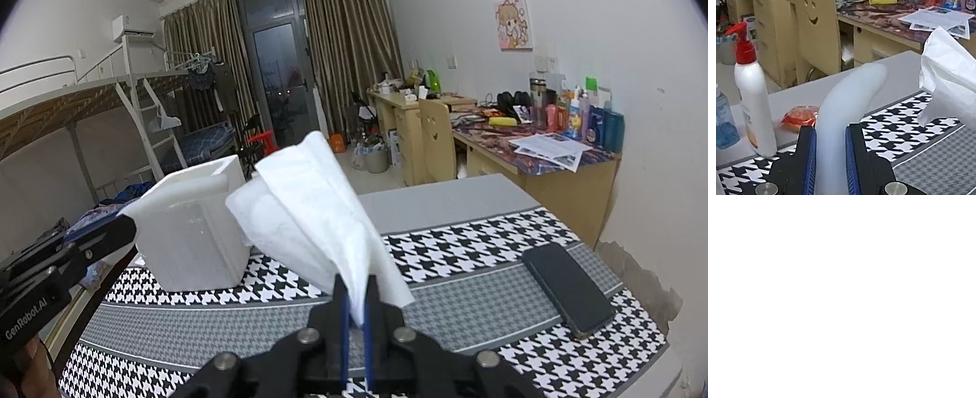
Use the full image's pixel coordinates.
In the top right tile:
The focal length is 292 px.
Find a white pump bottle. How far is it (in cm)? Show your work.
Location: (754, 103)
Edge pixels: (740, 99), (768, 93)
Size in pixels = sqrt((768 - 740)^2 + (99 - 93)^2) = 29 px
Real size: about 3.9 cm
Depth = focal length * real size / size in pixels = 292 * 3.9 / 29 = 39.3 cm
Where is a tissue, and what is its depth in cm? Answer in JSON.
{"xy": [957, 82], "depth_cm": 18.4}
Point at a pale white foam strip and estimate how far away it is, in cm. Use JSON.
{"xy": [849, 107], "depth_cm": 13.0}
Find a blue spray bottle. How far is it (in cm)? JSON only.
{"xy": [719, 112], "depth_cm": 41.5}
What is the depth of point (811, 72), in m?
1.62
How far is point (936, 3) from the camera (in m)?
1.25
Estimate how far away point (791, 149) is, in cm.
43.0
